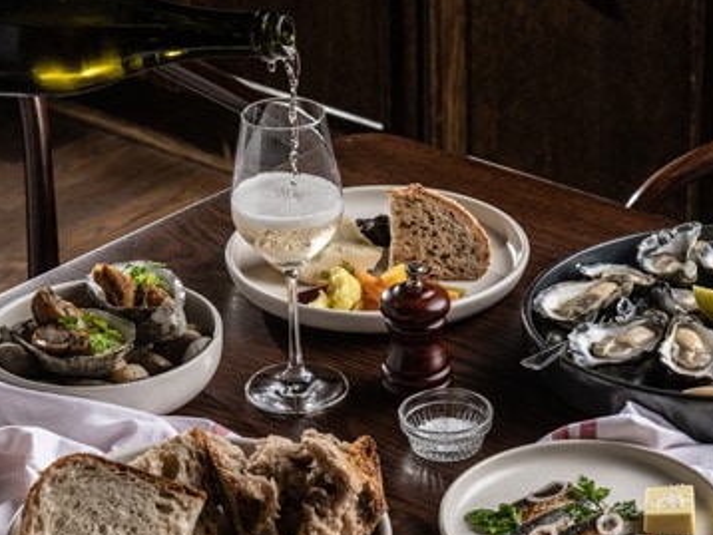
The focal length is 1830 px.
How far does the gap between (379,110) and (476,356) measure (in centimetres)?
198

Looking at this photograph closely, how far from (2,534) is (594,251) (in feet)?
2.07

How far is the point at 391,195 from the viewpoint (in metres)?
1.76

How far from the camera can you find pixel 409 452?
4.81ft

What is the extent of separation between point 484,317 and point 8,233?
91.1 inches

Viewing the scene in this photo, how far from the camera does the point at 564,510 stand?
1.35 m

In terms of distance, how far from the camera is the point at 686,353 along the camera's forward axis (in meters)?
1.52

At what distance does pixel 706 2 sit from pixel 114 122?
1869 mm

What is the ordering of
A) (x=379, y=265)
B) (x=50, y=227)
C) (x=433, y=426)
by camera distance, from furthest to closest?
1. (x=50, y=227)
2. (x=379, y=265)
3. (x=433, y=426)

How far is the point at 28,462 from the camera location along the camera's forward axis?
1397 mm

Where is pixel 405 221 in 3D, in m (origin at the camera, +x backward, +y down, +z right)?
(-1.77, -0.04, 0.05)

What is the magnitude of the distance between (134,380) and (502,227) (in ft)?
1.55

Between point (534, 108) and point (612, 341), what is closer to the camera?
point (612, 341)

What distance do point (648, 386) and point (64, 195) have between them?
2684 mm

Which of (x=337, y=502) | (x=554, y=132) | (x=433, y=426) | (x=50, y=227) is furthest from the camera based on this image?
(x=554, y=132)

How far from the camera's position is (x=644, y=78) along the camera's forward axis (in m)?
3.01

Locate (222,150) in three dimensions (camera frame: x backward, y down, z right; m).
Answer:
(-4.14, -0.27, -0.30)

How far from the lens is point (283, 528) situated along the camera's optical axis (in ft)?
4.23

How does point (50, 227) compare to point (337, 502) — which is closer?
point (337, 502)

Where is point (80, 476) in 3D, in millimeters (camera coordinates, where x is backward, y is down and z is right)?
(-1284, 147, -193)

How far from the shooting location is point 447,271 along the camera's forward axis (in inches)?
68.9

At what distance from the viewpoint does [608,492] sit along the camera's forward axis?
1.38m

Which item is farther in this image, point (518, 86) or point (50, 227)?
point (518, 86)
